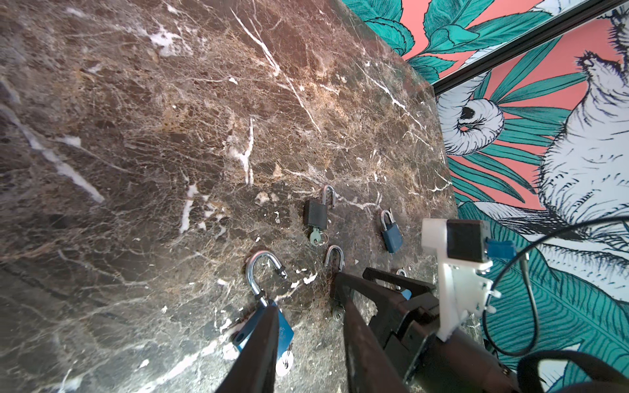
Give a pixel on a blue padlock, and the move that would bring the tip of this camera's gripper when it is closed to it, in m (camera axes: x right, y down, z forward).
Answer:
(285, 326), offset (-0.020, 0.069, 0.112)

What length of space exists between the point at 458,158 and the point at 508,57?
0.908 feet

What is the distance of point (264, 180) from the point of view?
239 millimetres

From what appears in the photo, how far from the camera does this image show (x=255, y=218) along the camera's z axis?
0.223m

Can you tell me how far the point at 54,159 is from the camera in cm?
14.2

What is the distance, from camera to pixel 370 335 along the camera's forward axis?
7.4cm

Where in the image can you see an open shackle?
[262, 269]

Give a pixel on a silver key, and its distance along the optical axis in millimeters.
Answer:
(284, 365), 209 millimeters

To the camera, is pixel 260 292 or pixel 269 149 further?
pixel 269 149

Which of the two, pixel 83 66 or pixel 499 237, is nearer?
pixel 83 66

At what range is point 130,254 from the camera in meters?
0.156

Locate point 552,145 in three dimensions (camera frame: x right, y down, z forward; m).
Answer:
(0.600, -0.100, 0.541)

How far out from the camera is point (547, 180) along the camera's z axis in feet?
1.778

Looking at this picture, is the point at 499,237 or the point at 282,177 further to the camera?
the point at 499,237

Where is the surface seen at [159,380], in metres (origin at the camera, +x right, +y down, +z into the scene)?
(-0.103, 0.125, 0.153)

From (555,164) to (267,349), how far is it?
30.49 inches

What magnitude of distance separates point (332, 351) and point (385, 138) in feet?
1.130

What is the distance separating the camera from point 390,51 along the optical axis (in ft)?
1.748

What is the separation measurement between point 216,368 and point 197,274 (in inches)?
2.80

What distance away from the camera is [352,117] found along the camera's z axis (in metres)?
0.371
